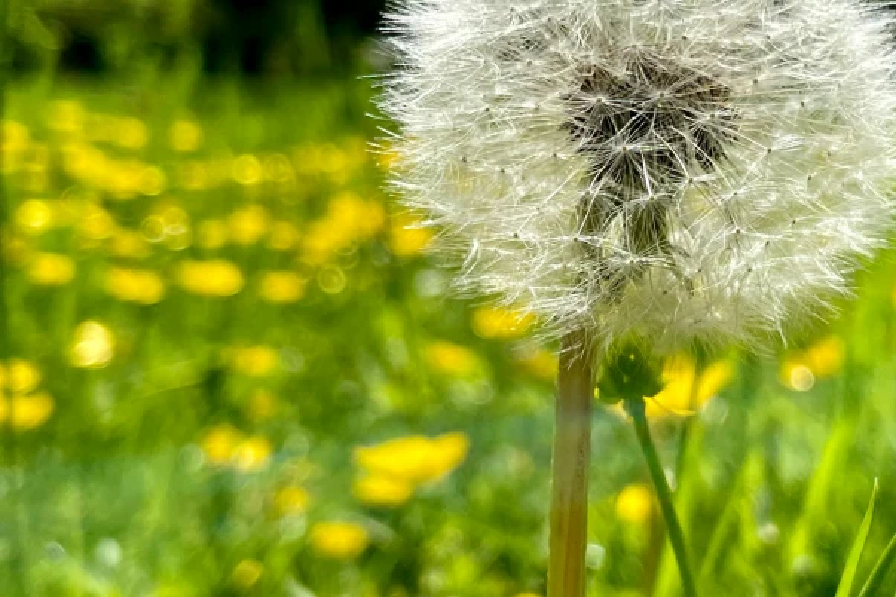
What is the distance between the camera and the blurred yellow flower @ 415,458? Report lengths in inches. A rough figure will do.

13 inches

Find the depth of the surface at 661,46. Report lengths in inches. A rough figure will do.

9 inches

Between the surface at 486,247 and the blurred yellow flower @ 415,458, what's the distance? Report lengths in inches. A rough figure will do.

5 inches

